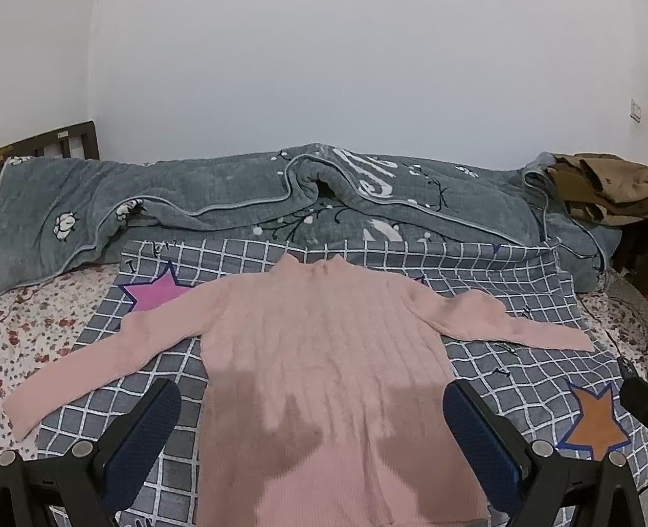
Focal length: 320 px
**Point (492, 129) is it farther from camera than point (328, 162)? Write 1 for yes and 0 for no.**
1

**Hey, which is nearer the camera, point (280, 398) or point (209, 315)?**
Point (280, 398) is in front.

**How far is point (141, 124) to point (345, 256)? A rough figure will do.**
It's about 891 mm.

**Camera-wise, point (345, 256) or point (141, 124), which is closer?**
Point (345, 256) is closer to the camera.

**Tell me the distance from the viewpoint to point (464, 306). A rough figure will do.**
It's roughly 509 mm from the lens.

